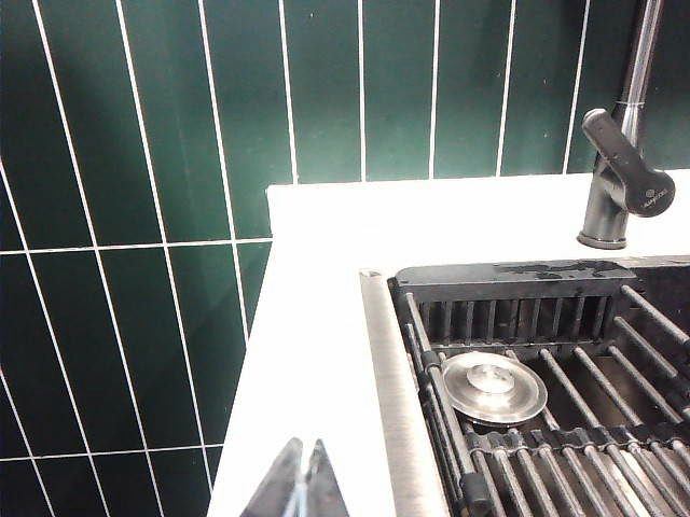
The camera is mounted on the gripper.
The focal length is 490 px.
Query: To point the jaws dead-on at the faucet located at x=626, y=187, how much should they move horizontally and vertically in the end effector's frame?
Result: 0.243 meters right; 0.073 meters down.
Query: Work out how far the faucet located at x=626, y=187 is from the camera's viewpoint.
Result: 0.428 meters.
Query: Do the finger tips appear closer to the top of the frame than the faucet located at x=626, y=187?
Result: No.
